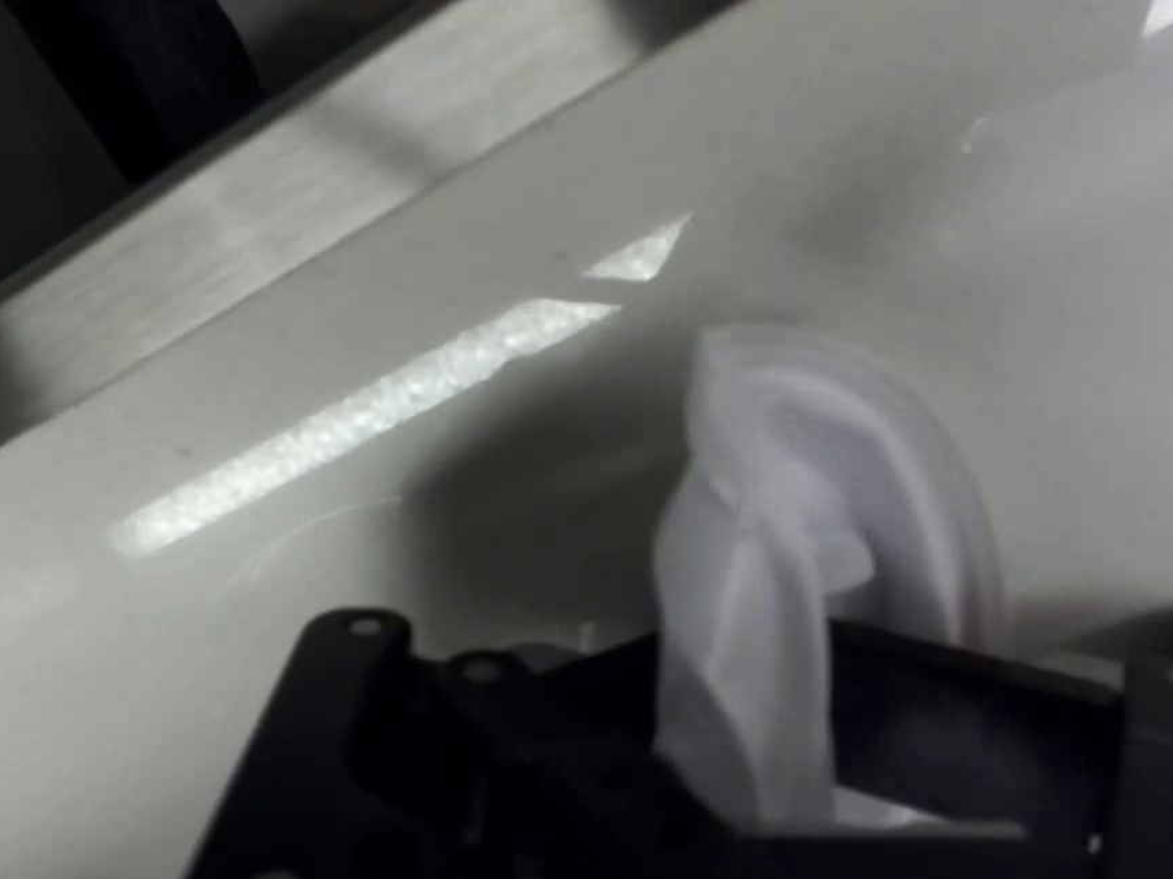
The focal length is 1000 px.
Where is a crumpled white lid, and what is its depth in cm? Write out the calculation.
Location: (767, 515)
Edge pixels: (654, 578), (1001, 578)
Span in pixels = 1001 - 654 = 347 px
Physical span ≈ 4.9 cm
Depth = focal length * physical span / span in pixels = 1000 * 4.9 / 347 = 14.1 cm
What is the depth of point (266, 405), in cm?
14.2
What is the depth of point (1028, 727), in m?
0.10
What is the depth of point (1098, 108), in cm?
11.1
